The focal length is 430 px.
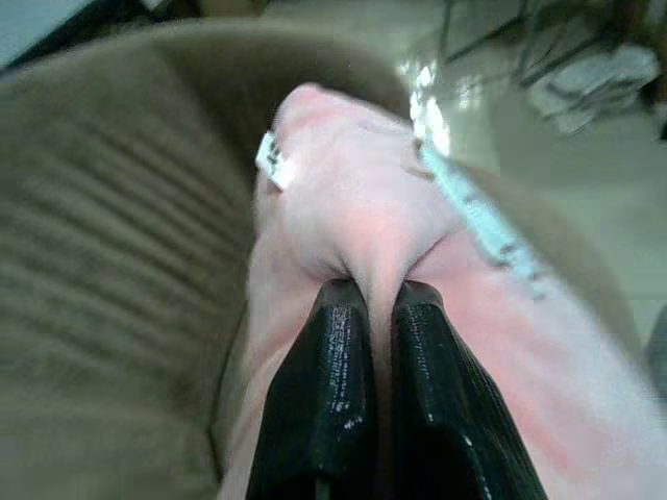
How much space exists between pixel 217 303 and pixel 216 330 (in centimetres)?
3.5

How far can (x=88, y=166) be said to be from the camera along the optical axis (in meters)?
0.461

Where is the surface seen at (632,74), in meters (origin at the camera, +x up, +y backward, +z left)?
(0.457, -1.103, -0.768)

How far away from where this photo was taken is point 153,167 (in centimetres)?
51.0

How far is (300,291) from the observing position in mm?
115

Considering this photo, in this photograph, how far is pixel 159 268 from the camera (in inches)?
19.13

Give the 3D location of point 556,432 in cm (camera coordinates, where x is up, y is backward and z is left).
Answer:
(-4.4, -10.0, -5.2)

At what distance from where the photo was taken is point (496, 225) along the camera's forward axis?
137 millimetres

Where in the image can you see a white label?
(273, 163)

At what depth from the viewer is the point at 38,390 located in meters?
0.335

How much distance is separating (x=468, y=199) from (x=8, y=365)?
37.2cm

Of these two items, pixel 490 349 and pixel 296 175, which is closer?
pixel 490 349

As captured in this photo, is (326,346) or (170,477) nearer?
(326,346)

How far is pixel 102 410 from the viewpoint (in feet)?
1.204

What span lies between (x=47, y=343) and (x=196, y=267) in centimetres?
19.1

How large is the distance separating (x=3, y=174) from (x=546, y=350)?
493 mm

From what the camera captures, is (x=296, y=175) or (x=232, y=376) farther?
(x=232, y=376)

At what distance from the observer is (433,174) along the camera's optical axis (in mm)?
145
